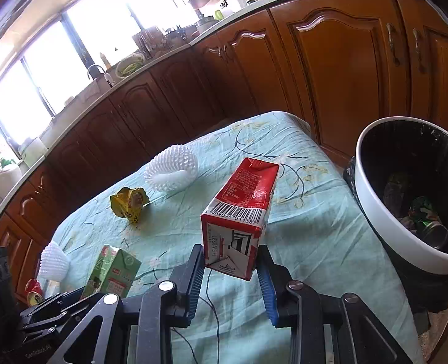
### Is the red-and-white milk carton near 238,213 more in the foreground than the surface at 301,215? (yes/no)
Yes

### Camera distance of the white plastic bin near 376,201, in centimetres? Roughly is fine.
11 centimetres

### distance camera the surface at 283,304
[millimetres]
67 millimetres

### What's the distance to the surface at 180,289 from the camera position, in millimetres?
75 millimetres

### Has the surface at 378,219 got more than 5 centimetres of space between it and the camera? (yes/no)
Yes

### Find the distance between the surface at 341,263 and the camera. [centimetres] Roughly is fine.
12 centimetres

